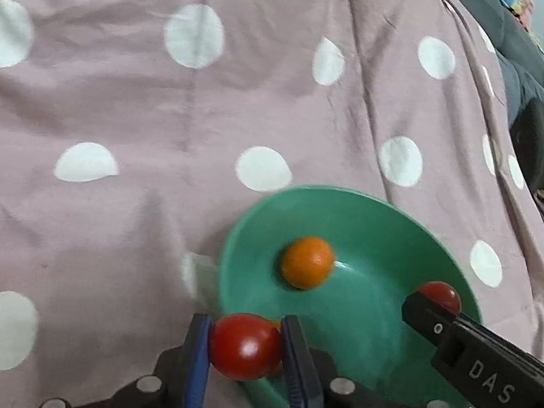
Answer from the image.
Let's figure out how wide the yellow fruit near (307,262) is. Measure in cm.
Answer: about 5 centimetres
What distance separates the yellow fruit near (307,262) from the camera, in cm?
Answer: about 26 centimetres
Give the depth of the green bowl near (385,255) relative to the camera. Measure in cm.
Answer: about 28 centimetres
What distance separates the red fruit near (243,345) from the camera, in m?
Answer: about 0.10 metres
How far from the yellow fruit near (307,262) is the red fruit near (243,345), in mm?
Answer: about 161 millimetres
